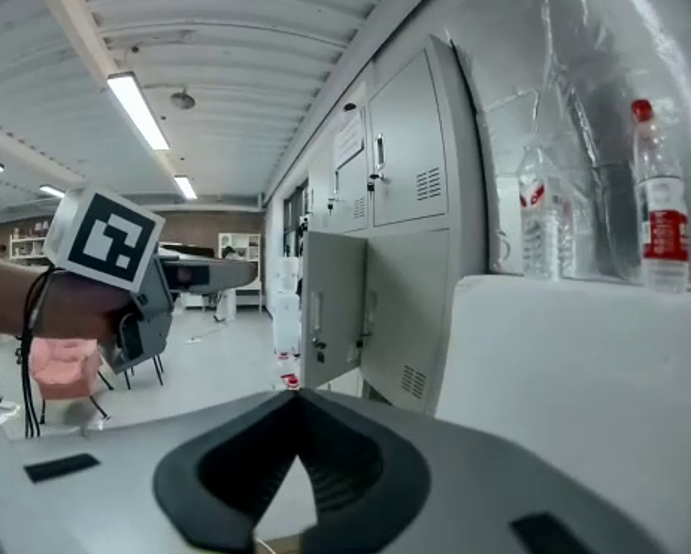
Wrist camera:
The depth at the surface at <178, 199> is 12.3 ft.
As for the surface at <220, 324> and the surface at <218, 112>, the farther away is the surface at <220, 324>.
The z-distance from the camera to the surface at <420, 167> is 1.6 ft.
Between the surface at <233, 141> and the surface at <338, 209>, the more distant from the lens is the surface at <233, 141>.
